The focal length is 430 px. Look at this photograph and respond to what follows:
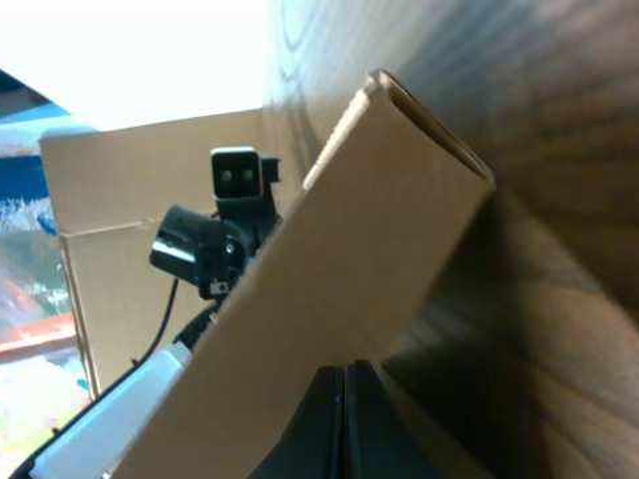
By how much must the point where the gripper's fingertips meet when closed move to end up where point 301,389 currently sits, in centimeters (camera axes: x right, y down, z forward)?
(-0.9, 0.0, 0.6)

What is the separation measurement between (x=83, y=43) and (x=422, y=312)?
1.873ft

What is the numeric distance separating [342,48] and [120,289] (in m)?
0.872

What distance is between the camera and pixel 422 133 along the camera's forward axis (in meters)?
0.098

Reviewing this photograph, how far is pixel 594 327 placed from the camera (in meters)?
0.083

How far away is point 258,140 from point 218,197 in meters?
0.640

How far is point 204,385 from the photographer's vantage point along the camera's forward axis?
0.322 ft

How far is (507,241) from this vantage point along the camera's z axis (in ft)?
0.351

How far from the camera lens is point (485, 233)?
0.386ft

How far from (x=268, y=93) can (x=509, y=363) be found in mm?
650

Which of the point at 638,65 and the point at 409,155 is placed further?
the point at 409,155

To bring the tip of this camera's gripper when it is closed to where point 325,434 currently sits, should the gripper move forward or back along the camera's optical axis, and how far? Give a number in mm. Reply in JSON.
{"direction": "back", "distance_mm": 32}

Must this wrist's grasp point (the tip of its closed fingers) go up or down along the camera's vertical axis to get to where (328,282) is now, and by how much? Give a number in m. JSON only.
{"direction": "up", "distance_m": 0.025}

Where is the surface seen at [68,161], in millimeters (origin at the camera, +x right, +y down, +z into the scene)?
(-522, -163, 926)

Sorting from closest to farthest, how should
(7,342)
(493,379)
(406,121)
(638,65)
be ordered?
(638,65), (406,121), (493,379), (7,342)

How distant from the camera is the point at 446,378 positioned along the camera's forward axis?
0.171 meters

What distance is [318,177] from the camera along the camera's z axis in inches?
3.79

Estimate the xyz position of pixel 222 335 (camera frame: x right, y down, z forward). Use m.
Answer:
(-0.021, 0.021, 0.097)

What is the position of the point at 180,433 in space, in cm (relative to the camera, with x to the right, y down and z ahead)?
(-3.1, 4.3, 9.9)

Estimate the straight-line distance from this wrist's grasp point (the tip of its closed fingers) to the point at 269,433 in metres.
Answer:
0.021

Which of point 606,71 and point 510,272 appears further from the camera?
point 510,272

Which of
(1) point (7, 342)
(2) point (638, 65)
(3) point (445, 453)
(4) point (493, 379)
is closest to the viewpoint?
(2) point (638, 65)

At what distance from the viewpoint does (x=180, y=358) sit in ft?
1.366

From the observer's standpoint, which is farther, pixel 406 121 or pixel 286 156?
pixel 286 156

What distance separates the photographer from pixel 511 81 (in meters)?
0.092

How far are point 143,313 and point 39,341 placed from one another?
219 millimetres

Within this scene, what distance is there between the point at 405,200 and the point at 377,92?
0.025m
